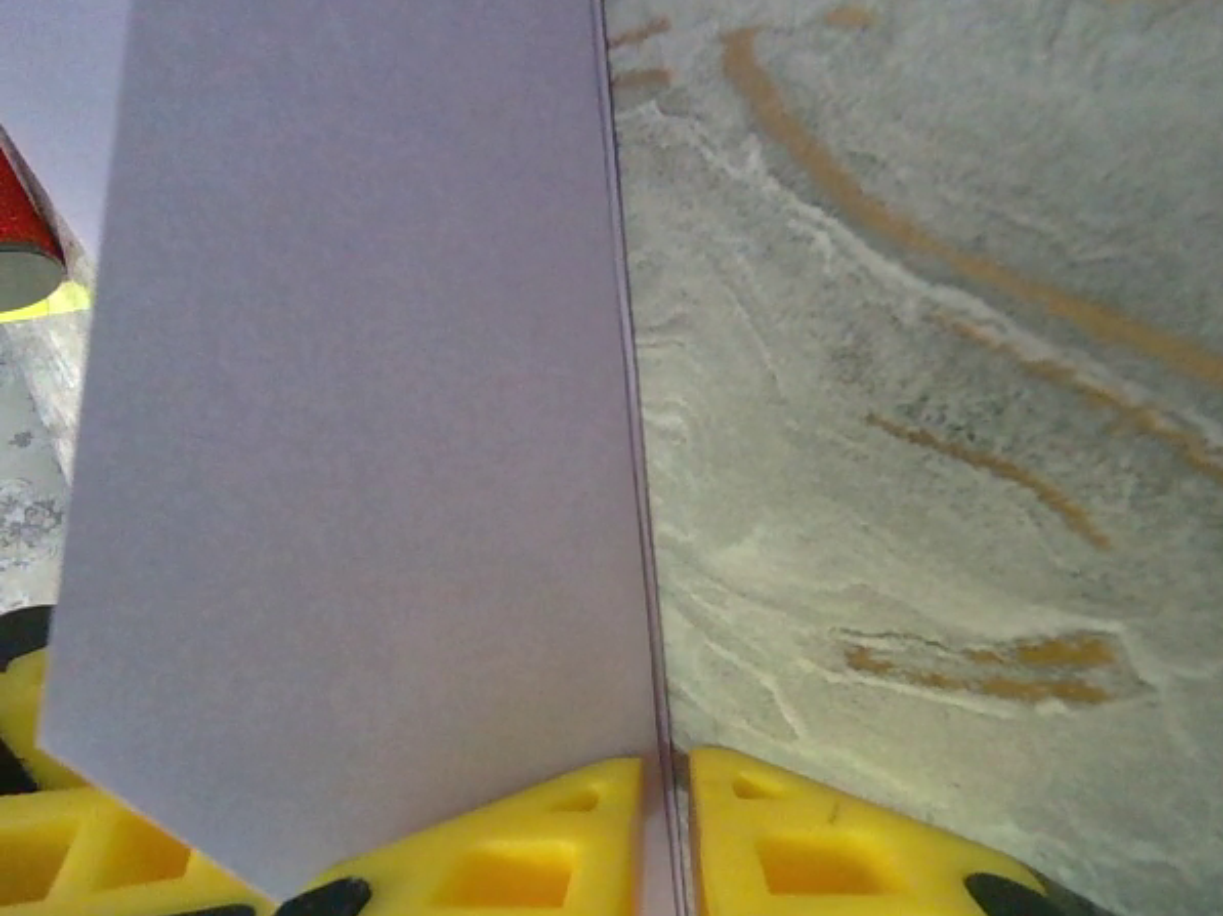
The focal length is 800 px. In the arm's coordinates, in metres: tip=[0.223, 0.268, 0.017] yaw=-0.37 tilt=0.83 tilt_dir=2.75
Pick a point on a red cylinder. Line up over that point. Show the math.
Red cylinder: pixel (29, 251)
Spot straight below the gripper: (670, 789)
Error right in the image ~ -0.298 m
Error up in the image ~ 0.037 m
Image right, in the arm's axes = (cos(yaw), sin(yaw)) = (cos(-0.37), sin(-0.37)) = (0.932, -0.362)
Image up, in the arm's axes = (-sin(yaw), cos(yaw)) = (0.362, 0.932)
Move = error right * image right + error up * image up = -0.298 * (0.932, -0.362) + 0.037 * (0.362, 0.932) = (-0.264, 0.142) m
New position = tip + move = (0.223, 0.268) + (-0.264, 0.142) = (-0.041, 0.410) m
Length of the move = sqrt((-0.264)**2 + 0.142**2) = 0.300 m
Lined up before the move (within 0.02 m)? 0.300 >= 0.02, so no
